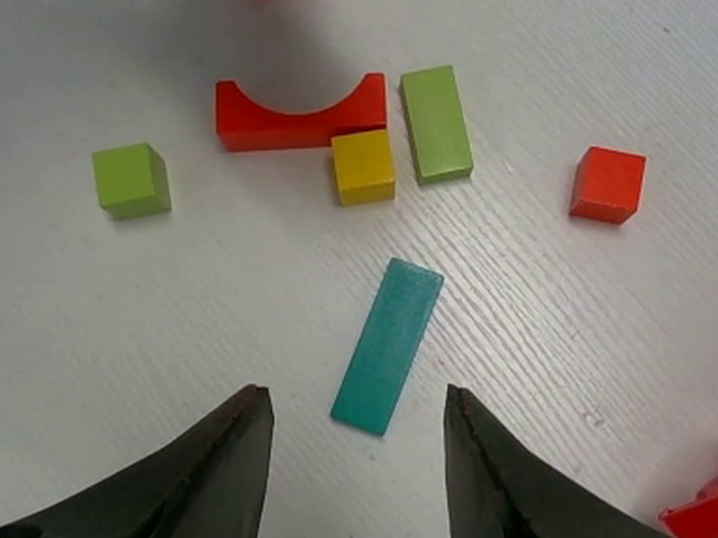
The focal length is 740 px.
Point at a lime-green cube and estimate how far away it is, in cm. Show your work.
Pixel: (130, 172)
Edges: (96, 187), (167, 175)
Apparent size = √((167 - 96)² + (187 - 175)²) = 72 px
Real size ≈ 3.1 cm
Distance from the camera = focal length × real size / apparent size = 740 × 3.1 / 72 = 31.9 cm
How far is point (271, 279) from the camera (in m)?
0.338
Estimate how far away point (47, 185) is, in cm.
34.6
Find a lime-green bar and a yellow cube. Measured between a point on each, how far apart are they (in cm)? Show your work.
Lime-green bar: pixel (431, 91), depth ≈ 33.5 cm
Yellow cube: pixel (363, 166), depth ≈ 31.9 cm
Difference across the image ≈ 4.8 cm
Depth difference = 33.5 - 31.9 = 1.6 cm
Distance = √(difference across the image² + depth difference²) = √(4.8² + 1.6²) = 5.1 cm
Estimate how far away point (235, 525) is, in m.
0.118
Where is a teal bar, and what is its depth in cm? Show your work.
Pixel: (373, 386)
Edges: (356, 426), (419, 266)
Apparent size = √((419 - 356)² + (426 - 266)²) = 172 px
Real size ≈ 7.5 cm
Distance from the camera = focal length × real size / apparent size = 740 × 7.5 / 172 = 32.3 cm
